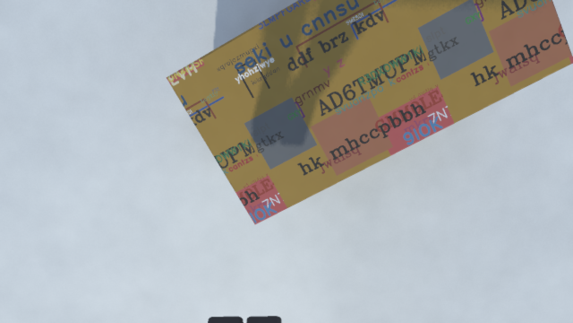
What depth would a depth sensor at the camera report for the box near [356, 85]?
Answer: 16.1cm.
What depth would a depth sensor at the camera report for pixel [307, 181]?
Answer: 17.2cm.
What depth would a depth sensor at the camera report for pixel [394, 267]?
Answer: 28.7cm.
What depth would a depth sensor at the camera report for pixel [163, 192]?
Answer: 27.5cm.
